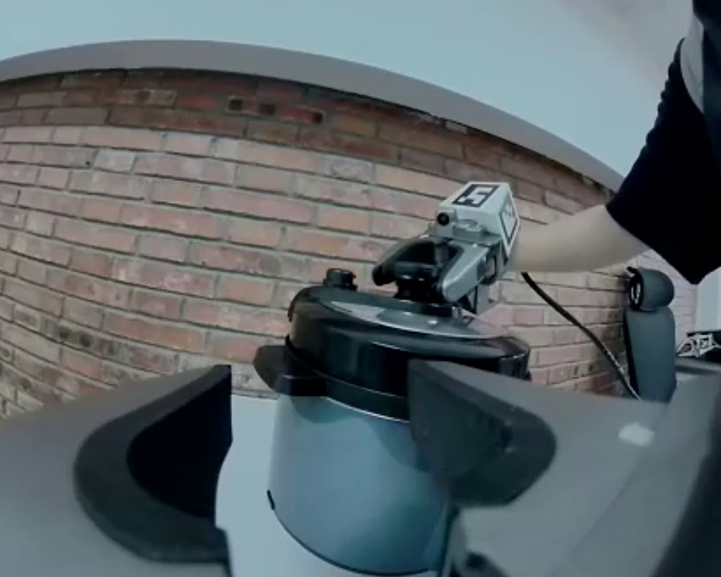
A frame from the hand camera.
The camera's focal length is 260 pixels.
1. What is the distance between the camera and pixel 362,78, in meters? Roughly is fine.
0.43 meters
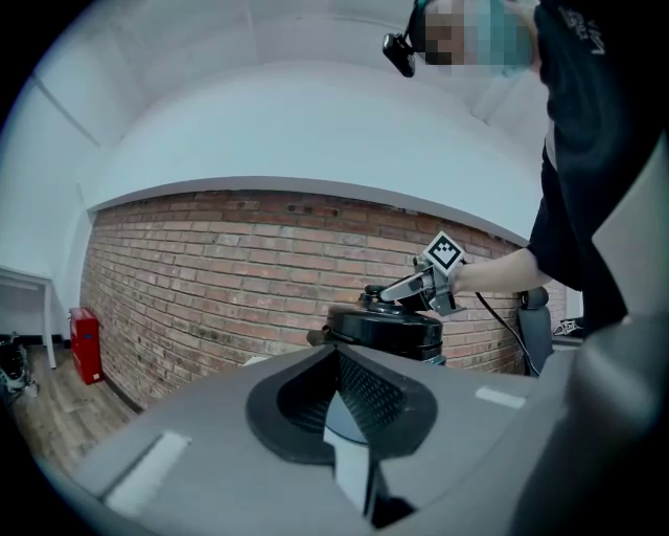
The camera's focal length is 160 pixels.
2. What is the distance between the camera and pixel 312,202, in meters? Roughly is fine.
0.67 meters
